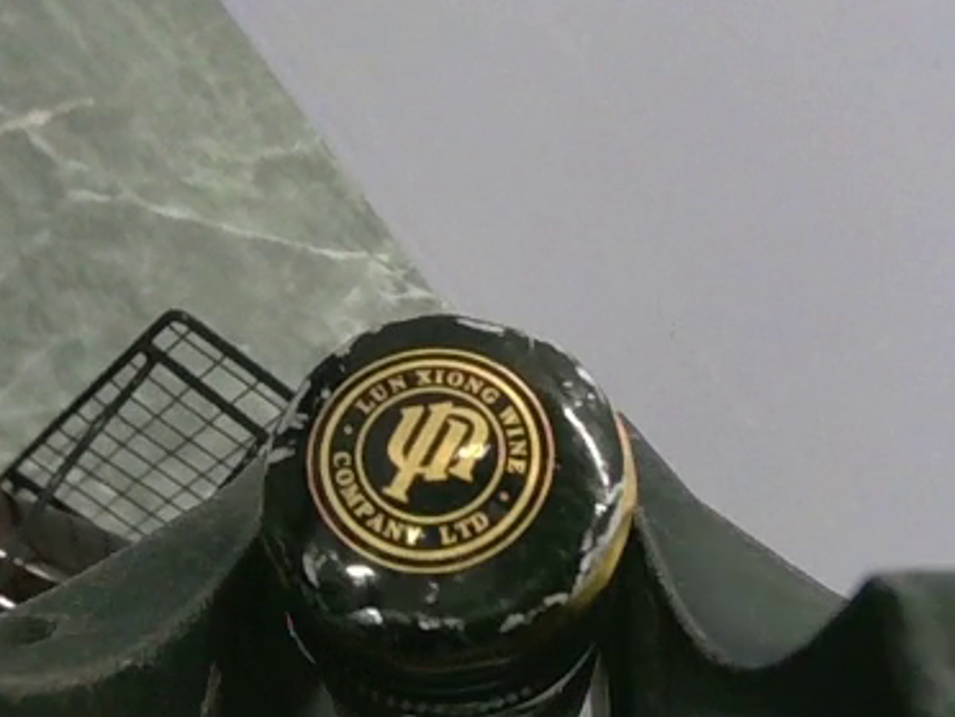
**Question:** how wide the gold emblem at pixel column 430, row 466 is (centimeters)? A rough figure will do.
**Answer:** 2

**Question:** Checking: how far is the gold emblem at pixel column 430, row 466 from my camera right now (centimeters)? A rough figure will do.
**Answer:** 10

